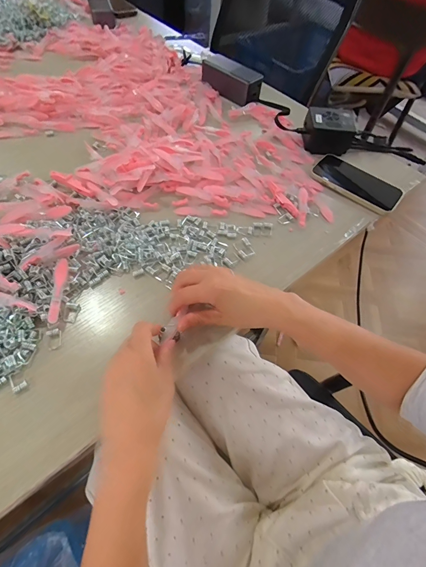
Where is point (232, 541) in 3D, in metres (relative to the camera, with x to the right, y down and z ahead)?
(0.023, 0.305, 0.366)

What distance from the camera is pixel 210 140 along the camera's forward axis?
540mm

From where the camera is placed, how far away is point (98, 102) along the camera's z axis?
0.56 m

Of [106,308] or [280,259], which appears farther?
[280,259]

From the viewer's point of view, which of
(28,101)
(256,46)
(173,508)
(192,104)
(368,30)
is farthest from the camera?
(256,46)

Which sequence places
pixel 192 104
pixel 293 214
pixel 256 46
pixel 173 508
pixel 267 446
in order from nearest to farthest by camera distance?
pixel 173 508, pixel 267 446, pixel 293 214, pixel 192 104, pixel 256 46

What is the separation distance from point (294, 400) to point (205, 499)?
16.5 cm

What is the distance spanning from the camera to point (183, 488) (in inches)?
13.67

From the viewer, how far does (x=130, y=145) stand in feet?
1.66

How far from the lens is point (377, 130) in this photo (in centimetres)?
192.7

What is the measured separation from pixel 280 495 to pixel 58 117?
2.296 feet

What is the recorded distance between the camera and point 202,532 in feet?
1.15

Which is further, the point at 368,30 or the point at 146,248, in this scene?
the point at 368,30

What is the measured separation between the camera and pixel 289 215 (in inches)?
18.27

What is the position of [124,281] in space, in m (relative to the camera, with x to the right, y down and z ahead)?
(-0.112, -0.002, 0.391)

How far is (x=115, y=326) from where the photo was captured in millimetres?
359

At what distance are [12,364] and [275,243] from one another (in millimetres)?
351

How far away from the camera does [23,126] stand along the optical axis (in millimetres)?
536

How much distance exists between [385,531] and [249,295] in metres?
0.22

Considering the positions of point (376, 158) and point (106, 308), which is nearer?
point (106, 308)

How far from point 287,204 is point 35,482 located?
0.45 meters

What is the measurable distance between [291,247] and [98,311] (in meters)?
0.27

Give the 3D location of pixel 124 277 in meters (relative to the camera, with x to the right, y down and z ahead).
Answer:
(-0.113, -0.008, 0.394)
